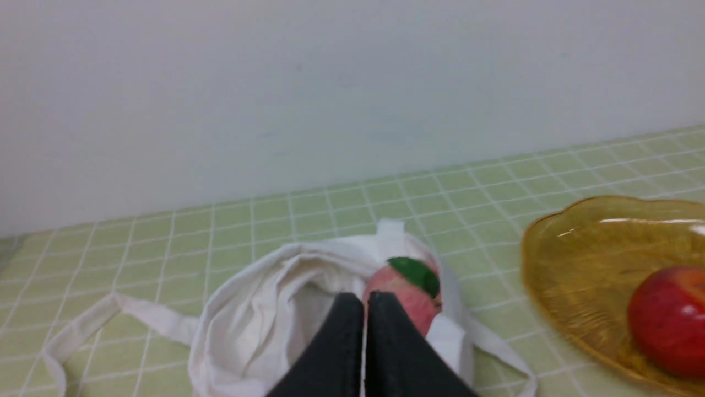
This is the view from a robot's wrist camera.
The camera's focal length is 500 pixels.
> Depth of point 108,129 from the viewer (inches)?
Somewhere near 21.7 in.
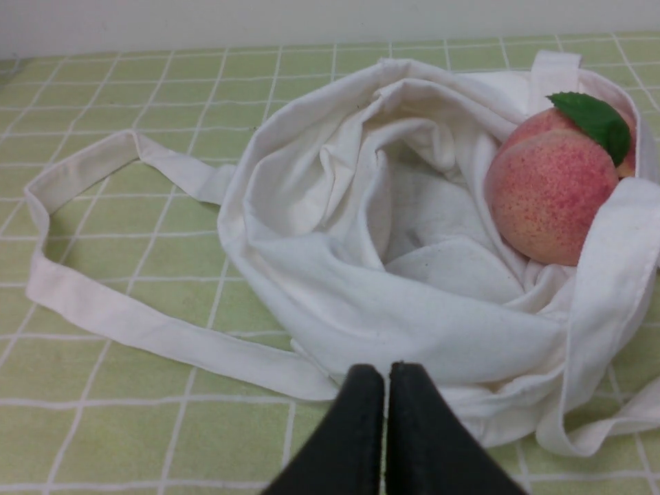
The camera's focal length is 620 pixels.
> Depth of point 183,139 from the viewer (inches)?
Somewhere near 18.1 in.
